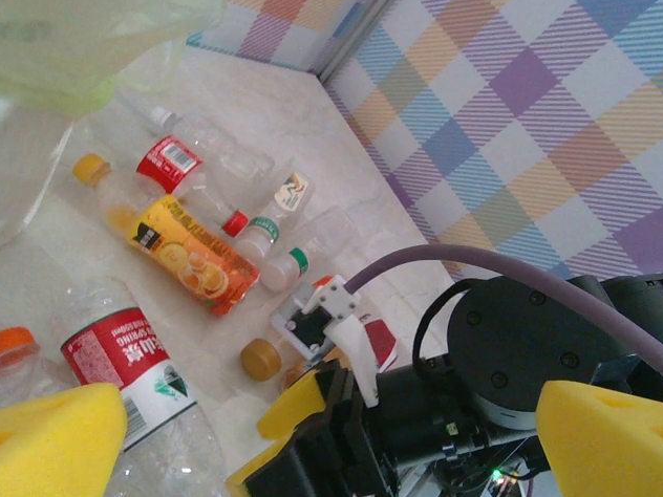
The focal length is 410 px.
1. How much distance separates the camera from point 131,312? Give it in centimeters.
Around 31.7 cm.
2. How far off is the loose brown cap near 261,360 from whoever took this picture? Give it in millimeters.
Somewhere near 393 mm.
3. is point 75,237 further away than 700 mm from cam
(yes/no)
No.
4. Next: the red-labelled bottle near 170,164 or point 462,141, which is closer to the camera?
the red-labelled bottle near 170,164
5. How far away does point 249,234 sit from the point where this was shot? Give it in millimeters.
Roughly 470 mm from the viewpoint.
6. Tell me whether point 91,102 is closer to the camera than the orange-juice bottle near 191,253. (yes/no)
Yes.
